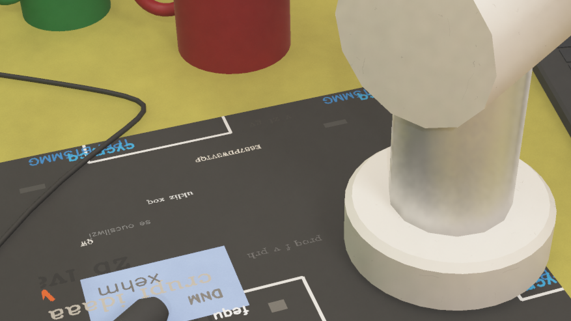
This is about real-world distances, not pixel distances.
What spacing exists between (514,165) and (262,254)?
0.151 metres

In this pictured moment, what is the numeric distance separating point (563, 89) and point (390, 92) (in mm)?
242

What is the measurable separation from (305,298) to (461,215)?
9.6cm

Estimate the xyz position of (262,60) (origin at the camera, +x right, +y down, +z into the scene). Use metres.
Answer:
(-0.016, -0.071, 0.759)

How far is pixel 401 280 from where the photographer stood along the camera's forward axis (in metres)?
0.564

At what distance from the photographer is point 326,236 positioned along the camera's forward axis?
62.0 centimetres

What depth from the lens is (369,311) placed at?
1.876ft

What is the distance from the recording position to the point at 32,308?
57.8 cm

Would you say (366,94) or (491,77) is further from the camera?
(366,94)

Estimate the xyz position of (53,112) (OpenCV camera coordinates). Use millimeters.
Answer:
(-158, -33, 726)

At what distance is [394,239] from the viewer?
0.565 m

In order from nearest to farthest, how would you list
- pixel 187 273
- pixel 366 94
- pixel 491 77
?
1. pixel 491 77
2. pixel 187 273
3. pixel 366 94

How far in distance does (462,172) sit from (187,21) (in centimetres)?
28.1

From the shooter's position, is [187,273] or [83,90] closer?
[187,273]

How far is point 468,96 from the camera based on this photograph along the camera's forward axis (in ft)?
1.581

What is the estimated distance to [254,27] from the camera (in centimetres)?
73.9

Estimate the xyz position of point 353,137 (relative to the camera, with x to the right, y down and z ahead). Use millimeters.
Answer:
(44, -15, 695)

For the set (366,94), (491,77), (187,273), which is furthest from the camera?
(366,94)

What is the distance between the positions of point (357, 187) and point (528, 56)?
5.75 inches

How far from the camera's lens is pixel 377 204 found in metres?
0.587

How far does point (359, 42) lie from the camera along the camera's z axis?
511mm
